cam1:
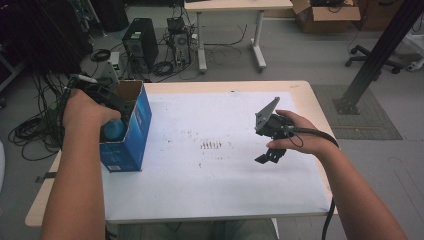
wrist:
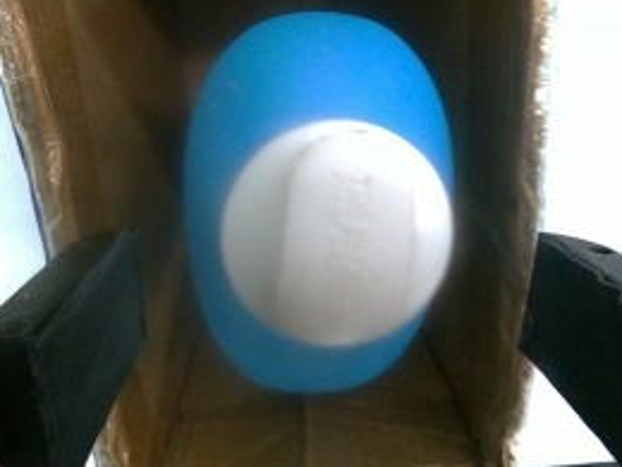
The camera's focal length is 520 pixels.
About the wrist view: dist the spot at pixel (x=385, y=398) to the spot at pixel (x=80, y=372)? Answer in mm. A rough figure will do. approx. 94 millimeters
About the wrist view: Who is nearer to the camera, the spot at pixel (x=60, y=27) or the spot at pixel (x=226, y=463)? the spot at pixel (x=60, y=27)
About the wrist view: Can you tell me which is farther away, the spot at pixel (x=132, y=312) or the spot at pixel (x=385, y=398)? the spot at pixel (x=385, y=398)
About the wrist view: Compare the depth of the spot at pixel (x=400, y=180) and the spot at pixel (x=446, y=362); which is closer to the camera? the spot at pixel (x=400, y=180)
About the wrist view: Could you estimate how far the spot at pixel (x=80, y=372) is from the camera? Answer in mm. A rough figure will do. approx. 72 millimeters
